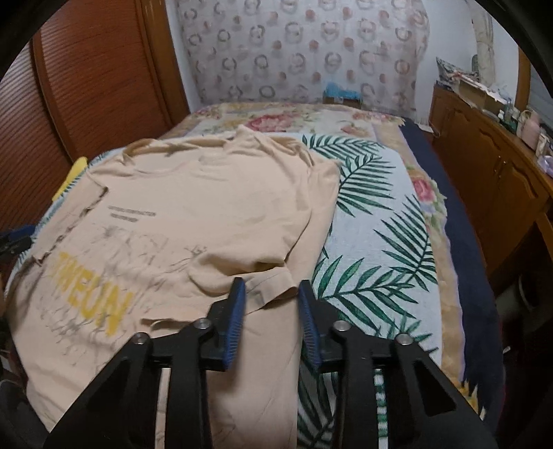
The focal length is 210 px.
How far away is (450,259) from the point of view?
406 millimetres

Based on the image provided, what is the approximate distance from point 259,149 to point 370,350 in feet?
0.837

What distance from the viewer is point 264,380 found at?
0.096 m

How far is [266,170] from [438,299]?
8.32 inches

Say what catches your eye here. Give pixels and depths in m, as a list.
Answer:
- palm-leaf sheet (373,214): 0.179 m
- shirt (194,207): 0.209 m

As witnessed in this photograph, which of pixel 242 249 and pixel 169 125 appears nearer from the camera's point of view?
pixel 242 249

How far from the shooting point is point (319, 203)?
7.40 inches

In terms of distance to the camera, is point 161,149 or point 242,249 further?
point 161,149

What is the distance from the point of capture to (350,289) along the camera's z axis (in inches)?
5.44

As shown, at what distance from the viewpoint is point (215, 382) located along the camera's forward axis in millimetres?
96

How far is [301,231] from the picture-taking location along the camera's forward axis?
169mm

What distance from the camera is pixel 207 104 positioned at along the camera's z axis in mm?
1968

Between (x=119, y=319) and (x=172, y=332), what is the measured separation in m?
0.057

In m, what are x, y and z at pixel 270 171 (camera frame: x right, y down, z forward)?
(-0.001, -0.064, 0.231)

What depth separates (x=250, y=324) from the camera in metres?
0.121

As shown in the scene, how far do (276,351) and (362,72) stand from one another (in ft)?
6.758

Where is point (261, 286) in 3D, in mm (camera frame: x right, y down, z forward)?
(-6, 36, 131)

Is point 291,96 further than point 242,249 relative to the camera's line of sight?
Yes
